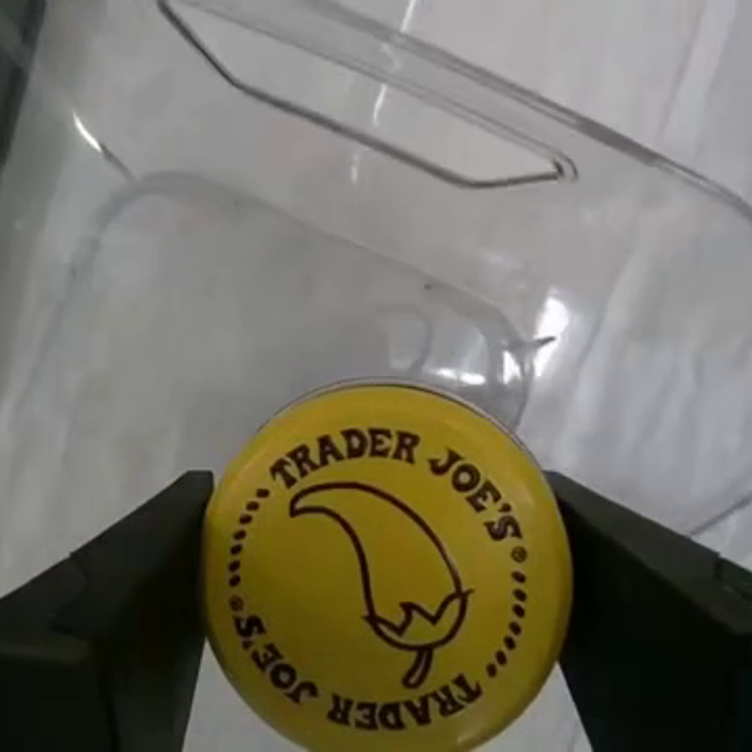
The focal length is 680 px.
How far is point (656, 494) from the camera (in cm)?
20.8
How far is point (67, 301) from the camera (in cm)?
21.2
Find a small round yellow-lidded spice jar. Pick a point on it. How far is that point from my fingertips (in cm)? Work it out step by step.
Where the fingertips would meet: at (375, 500), depth: about 11.0 cm
Small round yellow-lidded spice jar: at (385, 562), depth: about 8.2 cm
Forward = object depth - fingertip depth = 8.2 - 11.0 = -2.8 cm
Right of the fingertips: about -0.1 cm
Down from the fingertips: about 0.3 cm
Total distance = sqrt(forward^2 + right^2 + down^2) = sqrt((-2.8)^2 + (-0.1)^2 + 0.3^2) = 2.8 cm
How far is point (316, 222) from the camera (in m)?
0.209
